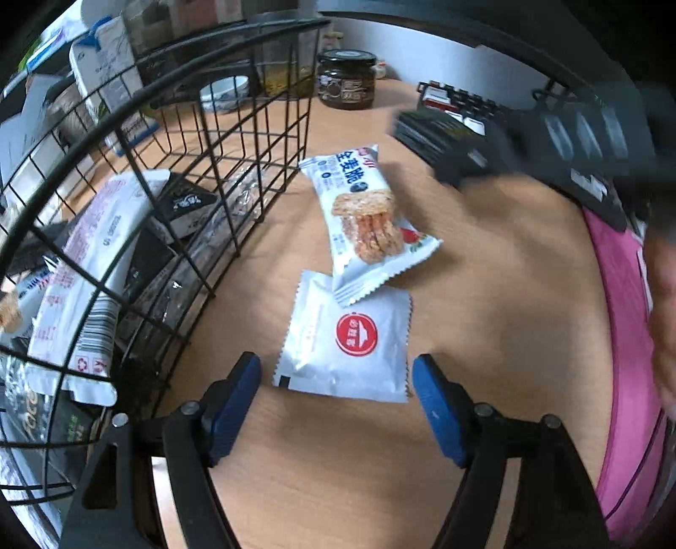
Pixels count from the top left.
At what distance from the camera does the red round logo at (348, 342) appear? 12.5 cm
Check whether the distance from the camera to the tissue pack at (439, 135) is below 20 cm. yes
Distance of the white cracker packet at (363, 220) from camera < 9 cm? no
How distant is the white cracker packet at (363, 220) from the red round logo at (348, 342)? 6.1 cm
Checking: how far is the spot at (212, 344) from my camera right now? 12.8 cm
